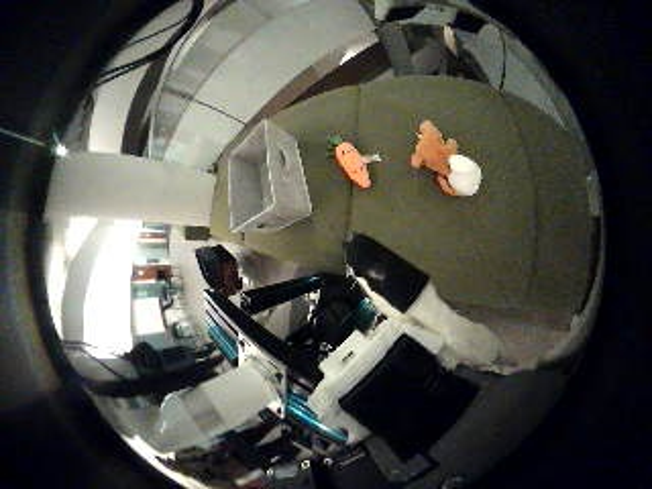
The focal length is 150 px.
Okay, the spot at (455,227) versus the spot at (300,117): which one's closer to the camera?
the spot at (455,227)
Distance from camera to the spot at (221,257): does it exceed 600 mm? (yes/no)
yes
Is the distance from the camera to the spot at (196,192) smaller than the distance from the camera to the spot at (335,161)? (yes/no)
no
The spot at (192,284) or the spot at (251,263): which one is nearer the camera?
the spot at (251,263)
How far from the spot at (455,227) is the spot at (300,117), in mm?
~725 mm
Find the real distance, not the image one, between the spot at (221,257) and the spot at (196,192). I need it in mm.
~655 mm
